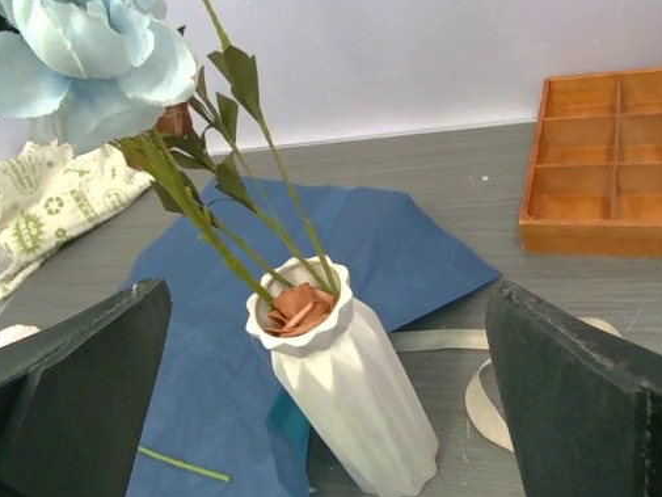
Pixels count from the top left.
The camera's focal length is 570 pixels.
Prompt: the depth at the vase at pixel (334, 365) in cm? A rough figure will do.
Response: 35 centimetres

